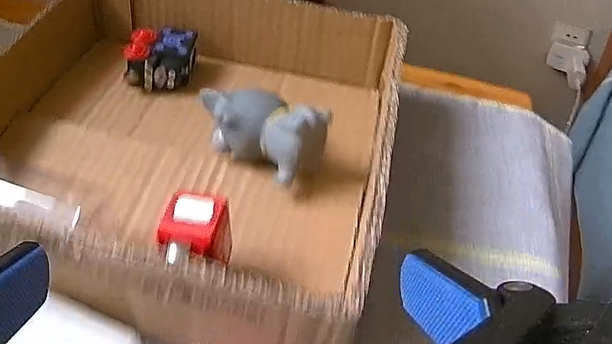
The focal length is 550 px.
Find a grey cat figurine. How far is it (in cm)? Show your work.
Position in the image: (255, 121)
Opposite edges: (212, 116), (323, 153)
Span in the image = sqrt((323 - 212)^2 + (153 - 116)^2) = 117 px
True span: about 6.9 cm
Distance = focal length * true span / span in the image = 550 * 6.9 / 117 = 32.4 cm
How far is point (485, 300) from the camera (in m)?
0.091
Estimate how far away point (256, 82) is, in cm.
41.9
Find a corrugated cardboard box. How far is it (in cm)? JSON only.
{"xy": [54, 105], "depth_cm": 39.0}
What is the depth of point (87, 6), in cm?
42.9
